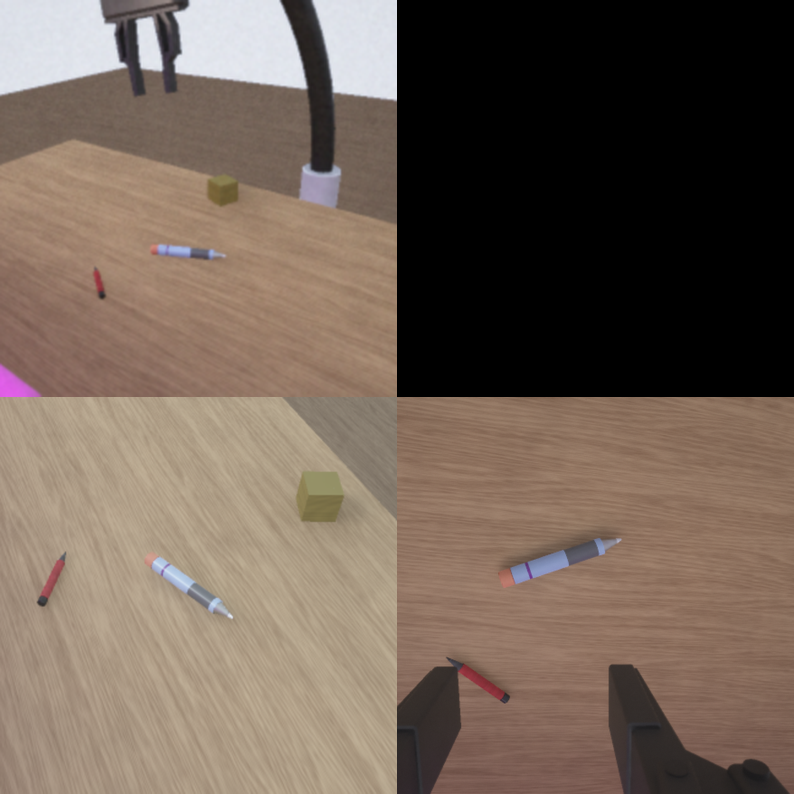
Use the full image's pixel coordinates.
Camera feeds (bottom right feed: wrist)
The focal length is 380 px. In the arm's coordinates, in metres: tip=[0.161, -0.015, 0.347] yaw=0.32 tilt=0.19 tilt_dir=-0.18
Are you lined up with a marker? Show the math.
Marker: at (555, 560)
Spot straight below the gripper: (506, 549)
Gap right in the picture ≈ 0.048 m
Gap up in the picture ≈ -0.011 m
Picture right, in the arm's axes = (cos(yaw), sin(yaw)) = (cos(0.32), sin(0.32)) = (0.949, 0.315)
Picture up, in the arm's axes = (-sin(yaw), cos(yaw)) = (-0.315, 0.949)
Move = gap right × picture right + gap up × picture up = 0.048 × (0.949, 0.315) + (-0.011) × (-0.315, 0.949) = (0.049, 0.005) m
Goal = tip + move = (0.161, -0.015) + (0.049, 0.005) = (0.210, -0.010) m
Length of the move = √(0.049² + 0.005²) = 0.049 m
Lined up (within 0.02 m)? 0.049 ≥ 0.02, so no
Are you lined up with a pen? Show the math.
Pen: at (480, 681)
Spot straight below the gripper: (506, 549)
Gap right in the picture ≈ -0.035 m
Gap up in the picture ≈ -0.141 m
Picture right, in the arm's axes = (cos(yaw), sin(yaw)) = (cos(0.32), sin(0.32)) = (0.949, 0.315)
Picture up, in the arm's axes = (-sin(yaw), cos(yaw)) = (-0.315, 0.949)
Move = gap right × picture right + gap up × picture up = -0.035 × (0.949, 0.315) + (-0.141) × (-0.315, 0.949) = (0.011, -0.145) m
Goal = tip + move = (0.161, -0.015) + (0.011, -0.145) = (0.172, -0.160) m
Length of the move = √(0.011² + (-0.145)²) = 0.145 m
Lined up (within 0.02 m)? 0.145 ≥ 0.02, so no
